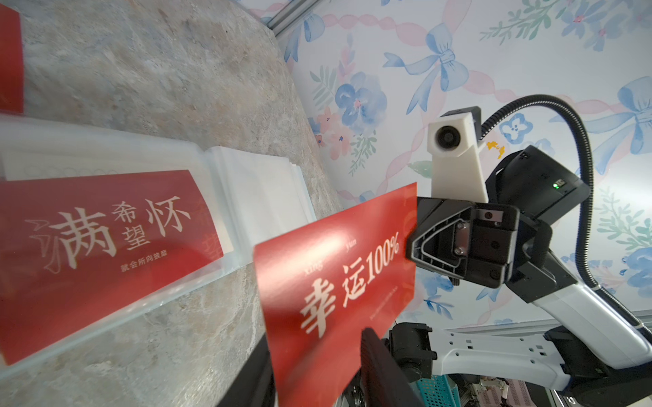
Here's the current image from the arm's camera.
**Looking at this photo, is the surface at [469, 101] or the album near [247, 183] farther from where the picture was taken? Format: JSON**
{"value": "surface at [469, 101]"}

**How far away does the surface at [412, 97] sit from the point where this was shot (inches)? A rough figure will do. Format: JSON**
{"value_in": 24}

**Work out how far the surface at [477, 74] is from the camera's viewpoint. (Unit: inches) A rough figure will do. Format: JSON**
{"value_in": 21}

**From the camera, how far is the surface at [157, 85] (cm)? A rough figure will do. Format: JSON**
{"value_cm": 26}

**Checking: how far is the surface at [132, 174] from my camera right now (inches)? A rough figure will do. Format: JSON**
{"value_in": 7}

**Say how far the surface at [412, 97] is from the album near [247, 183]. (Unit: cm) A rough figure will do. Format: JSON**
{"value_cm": 50}

